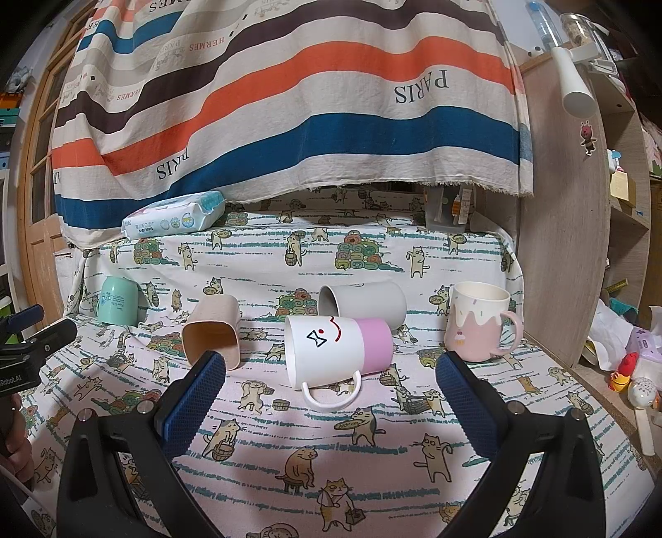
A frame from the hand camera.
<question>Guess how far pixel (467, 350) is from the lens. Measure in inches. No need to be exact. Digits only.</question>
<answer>11</answer>
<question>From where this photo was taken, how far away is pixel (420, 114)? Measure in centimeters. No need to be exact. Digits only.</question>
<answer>33</answer>
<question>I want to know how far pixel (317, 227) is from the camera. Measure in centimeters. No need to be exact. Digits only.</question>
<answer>40</answer>
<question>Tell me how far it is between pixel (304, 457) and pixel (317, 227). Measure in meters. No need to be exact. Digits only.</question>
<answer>0.33</answer>
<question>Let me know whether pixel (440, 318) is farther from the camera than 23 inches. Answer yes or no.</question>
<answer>No.</answer>
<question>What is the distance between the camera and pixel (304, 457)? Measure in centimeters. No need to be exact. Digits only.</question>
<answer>16</answer>
